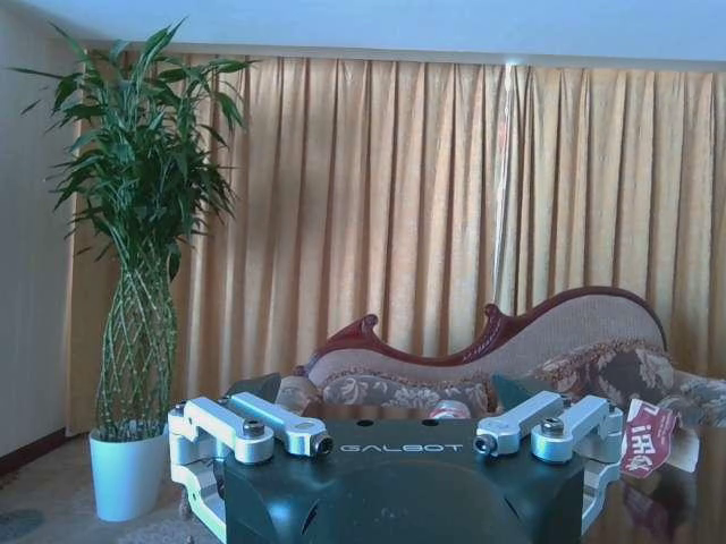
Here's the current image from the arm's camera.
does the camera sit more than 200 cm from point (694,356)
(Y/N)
Y.
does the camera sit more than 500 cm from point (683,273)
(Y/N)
N.
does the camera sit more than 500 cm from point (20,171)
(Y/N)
N.
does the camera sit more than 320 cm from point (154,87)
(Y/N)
N.
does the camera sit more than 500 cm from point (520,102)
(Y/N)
N.
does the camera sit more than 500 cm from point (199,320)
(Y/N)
N.
